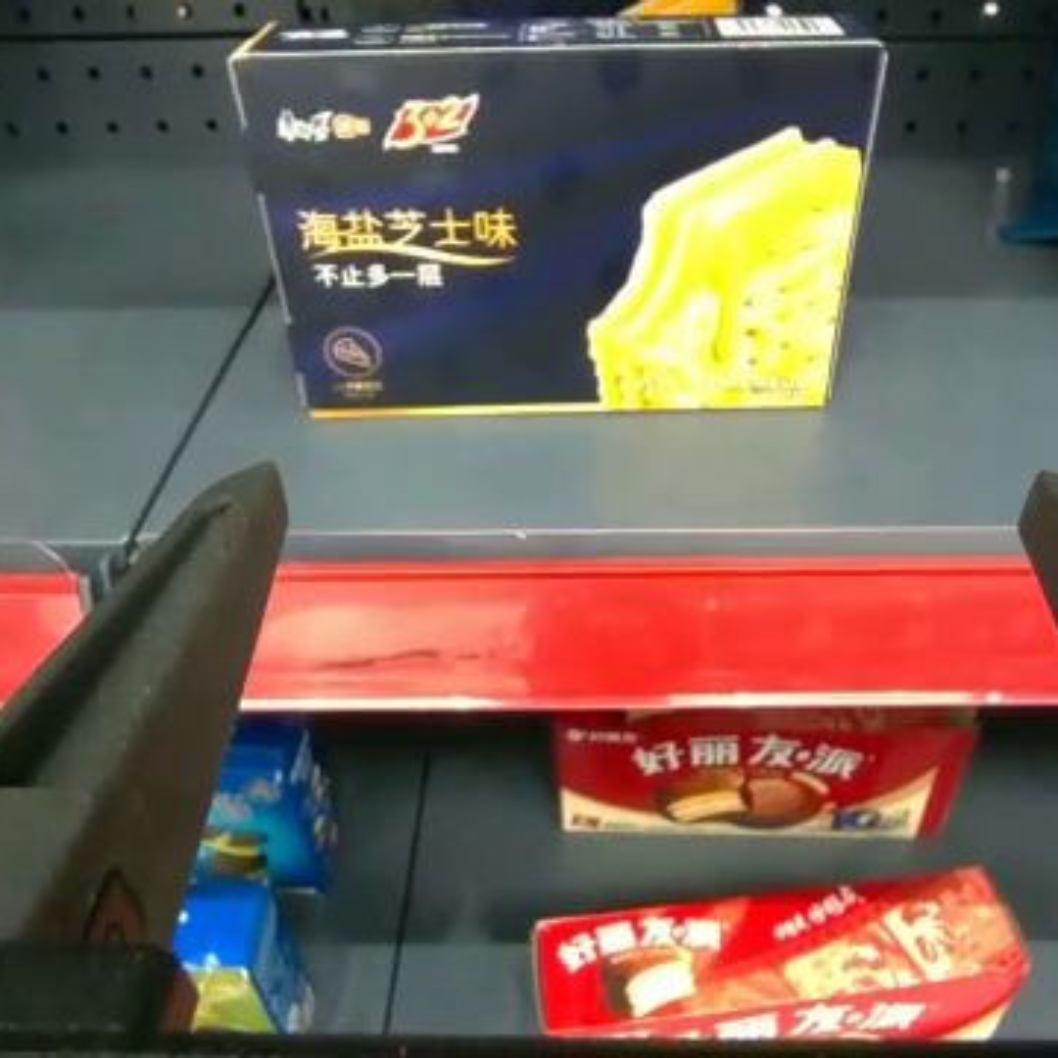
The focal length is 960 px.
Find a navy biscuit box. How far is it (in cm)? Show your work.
Location: (559, 189)
Endpoints: (265, 221), (856, 209)
Apparent span = sqrt((856 - 265)^2 + (221 - 209)^2) = 591 px
Actual span: about 16.8 cm
Depth = focal length * actual span / apparent span = 960 * 16.8 / 591 = 27.3 cm
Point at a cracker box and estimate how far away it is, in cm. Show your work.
Location: (886, 959)
Endpoints: (543, 1005), (1024, 946)
Apparent span = sqrt((1024 - 543)^2 + (1005 - 946)^2) = 485 px
Actual span: about 24.4 cm
Depth = focal length * actual span / apparent span = 960 * 24.4 / 485 = 48.3 cm
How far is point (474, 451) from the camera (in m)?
0.287
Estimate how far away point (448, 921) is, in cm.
60.6
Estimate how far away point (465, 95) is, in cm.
25.8
